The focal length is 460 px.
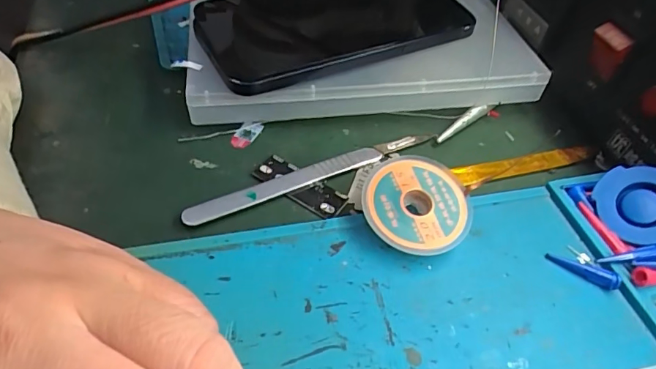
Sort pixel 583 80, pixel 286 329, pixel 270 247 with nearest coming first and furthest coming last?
pixel 286 329
pixel 270 247
pixel 583 80

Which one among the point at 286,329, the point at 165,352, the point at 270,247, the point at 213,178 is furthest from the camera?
the point at 213,178

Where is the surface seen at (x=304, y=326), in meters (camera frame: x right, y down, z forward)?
(-0.009, 0.051, 0.165)

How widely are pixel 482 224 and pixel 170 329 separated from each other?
14.2 centimetres

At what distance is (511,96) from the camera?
24.7cm

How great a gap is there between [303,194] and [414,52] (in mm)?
102

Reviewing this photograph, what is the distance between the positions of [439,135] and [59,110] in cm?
19.2

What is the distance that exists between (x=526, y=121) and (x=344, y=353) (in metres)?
0.168

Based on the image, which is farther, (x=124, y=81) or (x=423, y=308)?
(x=124, y=81)

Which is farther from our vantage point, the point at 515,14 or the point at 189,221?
the point at 515,14

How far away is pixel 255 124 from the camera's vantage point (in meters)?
0.233

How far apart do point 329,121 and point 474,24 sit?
0.324ft

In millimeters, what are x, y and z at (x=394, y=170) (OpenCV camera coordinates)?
(29, -6, 197)

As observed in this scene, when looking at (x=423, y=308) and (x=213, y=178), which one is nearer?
(x=423, y=308)

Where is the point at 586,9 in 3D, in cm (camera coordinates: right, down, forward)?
(12.6, -8.5, 22.5)

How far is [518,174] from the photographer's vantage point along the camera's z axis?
0.228 m

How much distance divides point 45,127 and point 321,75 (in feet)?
0.444

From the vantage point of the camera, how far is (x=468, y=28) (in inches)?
9.88

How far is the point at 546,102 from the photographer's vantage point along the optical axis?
0.252 meters

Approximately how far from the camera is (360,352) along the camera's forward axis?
16.0cm

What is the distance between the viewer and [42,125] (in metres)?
0.222

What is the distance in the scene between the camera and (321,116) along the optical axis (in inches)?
9.29

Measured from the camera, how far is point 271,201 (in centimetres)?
20.3
